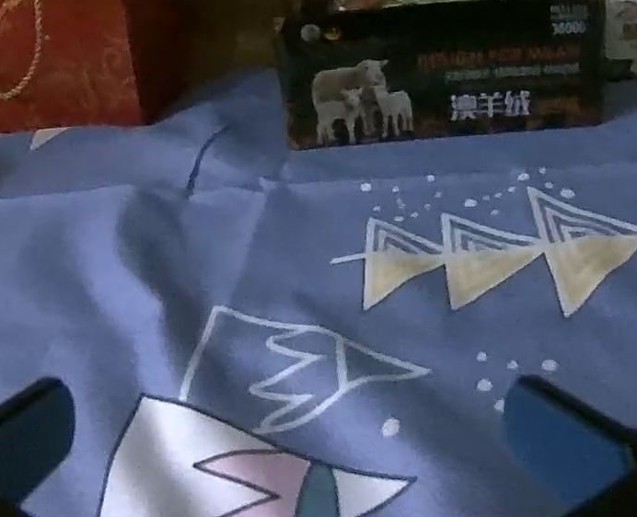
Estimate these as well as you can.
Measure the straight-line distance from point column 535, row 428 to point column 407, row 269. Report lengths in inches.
Approximately 6 inches
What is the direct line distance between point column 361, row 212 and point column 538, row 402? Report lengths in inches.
Approximately 8 inches
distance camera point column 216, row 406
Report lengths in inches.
Approximately 9 inches
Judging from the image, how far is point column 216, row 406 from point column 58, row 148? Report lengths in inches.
Approximately 11 inches
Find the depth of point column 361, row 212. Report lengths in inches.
Approximately 13 inches
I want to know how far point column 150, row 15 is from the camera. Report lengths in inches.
Approximately 19 inches
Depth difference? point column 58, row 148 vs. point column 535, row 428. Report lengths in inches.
Approximately 13 inches
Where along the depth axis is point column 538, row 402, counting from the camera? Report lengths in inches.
Approximately 5 inches
